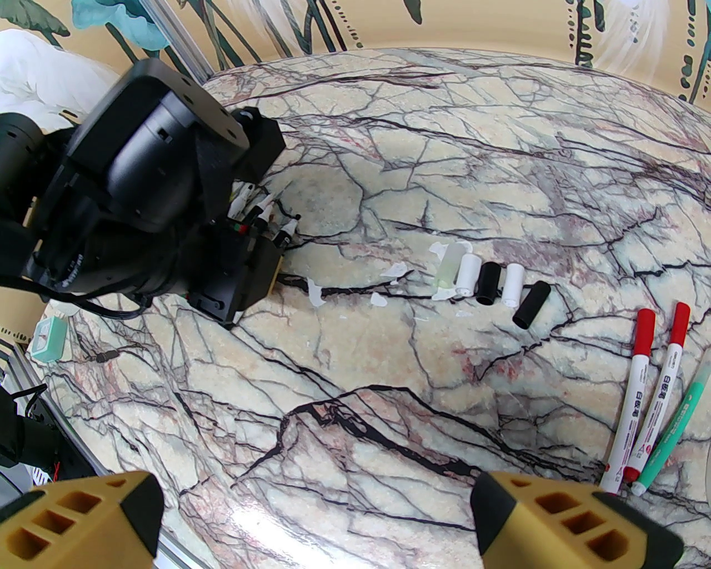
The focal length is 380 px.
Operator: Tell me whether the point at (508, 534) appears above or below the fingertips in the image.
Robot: below
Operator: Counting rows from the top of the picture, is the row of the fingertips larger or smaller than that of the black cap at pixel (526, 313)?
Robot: larger
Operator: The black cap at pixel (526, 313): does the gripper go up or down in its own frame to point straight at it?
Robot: down
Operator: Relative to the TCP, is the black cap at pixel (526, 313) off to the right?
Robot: yes
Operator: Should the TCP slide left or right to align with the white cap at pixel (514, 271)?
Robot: right
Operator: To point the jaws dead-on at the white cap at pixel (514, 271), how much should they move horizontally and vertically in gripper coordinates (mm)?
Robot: right: 144 millimetres; down: 21 millimetres
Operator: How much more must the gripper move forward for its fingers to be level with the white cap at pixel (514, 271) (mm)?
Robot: around 174 millimetres
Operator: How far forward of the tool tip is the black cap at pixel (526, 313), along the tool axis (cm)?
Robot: around 14.6 centimetres
